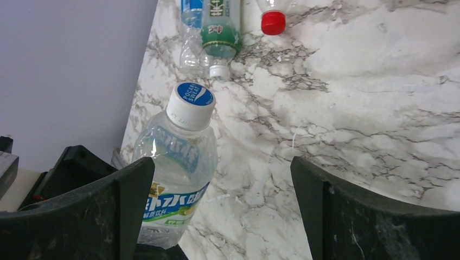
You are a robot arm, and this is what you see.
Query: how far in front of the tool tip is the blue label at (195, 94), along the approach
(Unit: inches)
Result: 1.7 in
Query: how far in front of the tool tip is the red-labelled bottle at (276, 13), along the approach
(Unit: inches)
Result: 8.7 in
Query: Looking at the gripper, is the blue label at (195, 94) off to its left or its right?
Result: left
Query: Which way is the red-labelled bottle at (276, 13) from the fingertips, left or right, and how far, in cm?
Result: 6.6 cm to the right
